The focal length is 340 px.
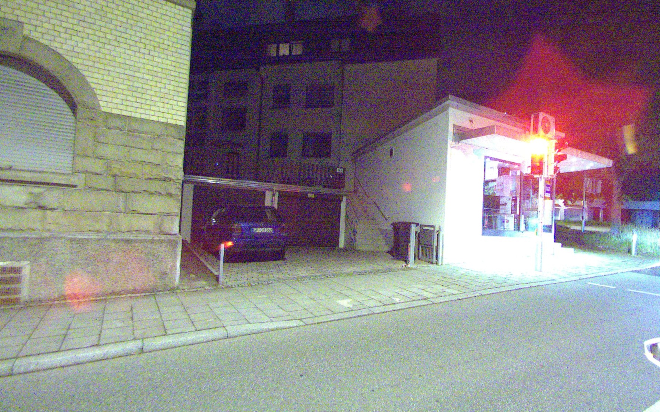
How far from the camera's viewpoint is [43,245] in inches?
186

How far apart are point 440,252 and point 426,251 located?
70 centimetres

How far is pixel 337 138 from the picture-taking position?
18.2 m

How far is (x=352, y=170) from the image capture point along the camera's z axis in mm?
17319

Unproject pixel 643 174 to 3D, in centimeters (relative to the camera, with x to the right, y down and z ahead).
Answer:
(3271, -347, 3559)

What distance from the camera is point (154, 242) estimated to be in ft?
17.7

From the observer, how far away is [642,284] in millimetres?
7267

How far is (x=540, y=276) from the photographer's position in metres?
7.68

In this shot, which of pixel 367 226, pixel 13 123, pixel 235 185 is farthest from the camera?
pixel 367 226

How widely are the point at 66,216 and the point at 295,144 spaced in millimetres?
14416

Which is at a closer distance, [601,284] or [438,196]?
[601,284]

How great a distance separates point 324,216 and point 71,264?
371 inches

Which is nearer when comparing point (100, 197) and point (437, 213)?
point (100, 197)

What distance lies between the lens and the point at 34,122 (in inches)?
191

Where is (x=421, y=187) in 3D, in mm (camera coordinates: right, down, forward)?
(2651, -597, 10088)

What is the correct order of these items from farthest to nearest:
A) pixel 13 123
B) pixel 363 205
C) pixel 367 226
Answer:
pixel 363 205, pixel 367 226, pixel 13 123

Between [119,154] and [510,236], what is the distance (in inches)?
409

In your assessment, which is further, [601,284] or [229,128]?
[229,128]

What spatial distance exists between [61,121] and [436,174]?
8156mm

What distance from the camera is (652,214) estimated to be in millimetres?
48052

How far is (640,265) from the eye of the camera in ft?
31.8

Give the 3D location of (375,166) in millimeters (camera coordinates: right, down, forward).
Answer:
(1773, -1662, 13804)

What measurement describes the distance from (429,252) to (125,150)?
24.4 ft
